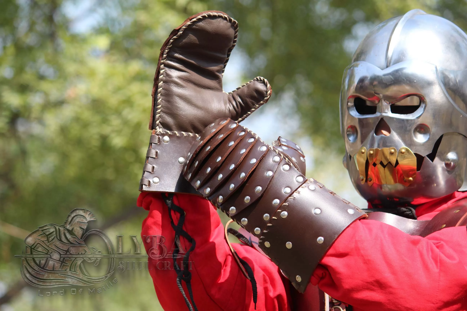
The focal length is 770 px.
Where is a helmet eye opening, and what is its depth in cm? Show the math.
Position in the image: (406, 105)
Edge pixels: (391, 110), (421, 100)
Size in pixels = √((421 − 391)² + (110 − 100)²) = 32 px
Actual size ≈ 5.3 cm
Depth = focal length × actual size / size in pixels = 770 × 5.3 / 32 = 127.5 cm
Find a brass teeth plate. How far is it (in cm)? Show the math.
Position in the image: (386, 165)
Edge pixels: (355, 163), (416, 167)
Size in pixels = √((416 − 355)² + (167 − 163)²) = 61 px
Actual size ≈ 10.0 cm
Depth = focal length × actual size / size in pixels = 770 × 10.0 / 61 = 126.2 cm
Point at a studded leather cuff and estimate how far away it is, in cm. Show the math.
Position in the image: (270, 195)
Edge pixels: (201, 135), (329, 247)
Size in pixels = √((329 − 201)² + (247 − 135)²) = 170 px
Actual size ≈ 23.5 cm
Depth = focal length × actual size / size in pixels = 770 × 23.5 / 170 = 106.4 cm
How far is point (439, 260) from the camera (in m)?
1.026
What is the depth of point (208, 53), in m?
1.207
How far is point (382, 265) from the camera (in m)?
1.016
